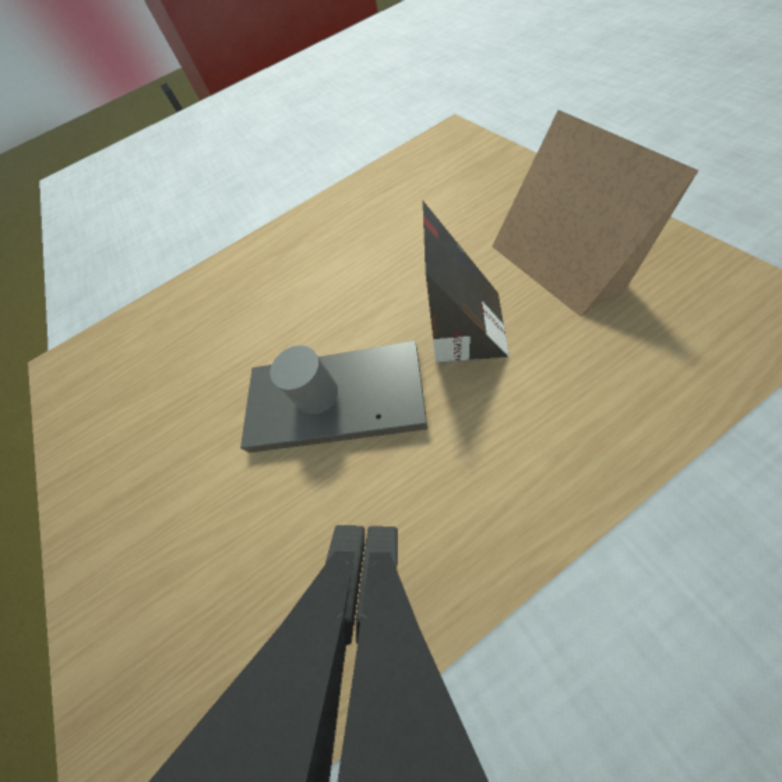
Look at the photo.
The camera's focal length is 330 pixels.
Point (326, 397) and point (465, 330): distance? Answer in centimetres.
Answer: 10
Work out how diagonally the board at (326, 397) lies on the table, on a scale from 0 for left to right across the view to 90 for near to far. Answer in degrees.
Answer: 4
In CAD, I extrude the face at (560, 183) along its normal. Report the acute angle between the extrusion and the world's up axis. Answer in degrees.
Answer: 62
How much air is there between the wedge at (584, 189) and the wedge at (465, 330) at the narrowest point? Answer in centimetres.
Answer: 3
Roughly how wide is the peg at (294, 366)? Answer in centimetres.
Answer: 3
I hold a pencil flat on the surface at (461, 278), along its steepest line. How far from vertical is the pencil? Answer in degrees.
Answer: 31
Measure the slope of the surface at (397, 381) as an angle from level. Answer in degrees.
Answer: 0
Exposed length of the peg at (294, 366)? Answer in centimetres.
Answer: 4
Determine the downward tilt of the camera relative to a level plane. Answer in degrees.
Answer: 61
